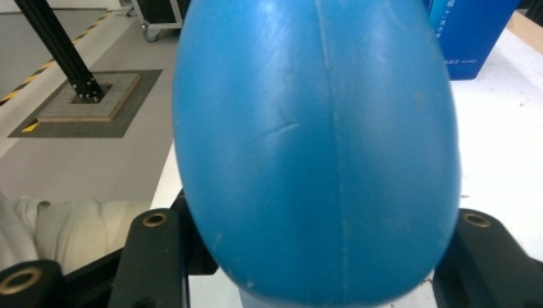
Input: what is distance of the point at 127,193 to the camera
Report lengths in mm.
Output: 1123 mm
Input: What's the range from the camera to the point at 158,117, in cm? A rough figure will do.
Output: 145 cm
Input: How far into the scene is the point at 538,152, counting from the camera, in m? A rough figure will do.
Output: 0.28 m
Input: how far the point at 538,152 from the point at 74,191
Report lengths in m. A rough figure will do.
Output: 1.39 m
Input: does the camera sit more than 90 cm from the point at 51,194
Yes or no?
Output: yes
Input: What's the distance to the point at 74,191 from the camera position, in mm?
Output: 1145 mm
